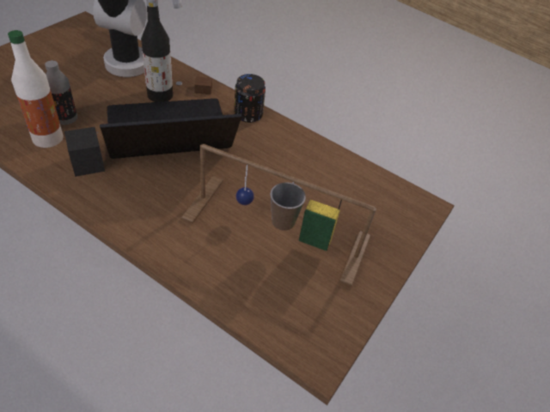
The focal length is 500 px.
Which is farther from the spot the photo was taken from, the bottle at pixel [61, 93] or the cup at pixel [289, 199]?
Answer:
The bottle.
Estimate the real-world distance between the bottle at pixel [61, 93] and the ball at pixel [245, 196]. Measure in m. Roughly is fine.
Answer:
0.6m.
Looking at this photo, is the spot at pixel [544, 211] farther from the camera than the box at pixel [84, 151]? True or false?
Answer:
True.
how far is it the cup at pixel [289, 199] to the box at pixel [84, 151]
Measure in m. Roughly is fine.
Answer:
0.5m.
If you measured straight from the spot at pixel [307, 119] to the spot at pixel [321, 226] with a ruler, what would you get (m)? Roughly is fine.
Answer:
1.9m.
which one closer to camera, the ball at pixel [245, 196] or the spot at pixel [463, 343]?
Answer:
The ball at pixel [245, 196].
I'm wondering how far the spot at pixel [314, 220] is from the spot at pixel [544, 211]. Measure in m. Roughly is fine.
Answer:
2.0m.
Tell me the distance between the camera and the spot at pixel [307, 119]. Measure in m. Roughly is fine.
Answer:
2.9m.
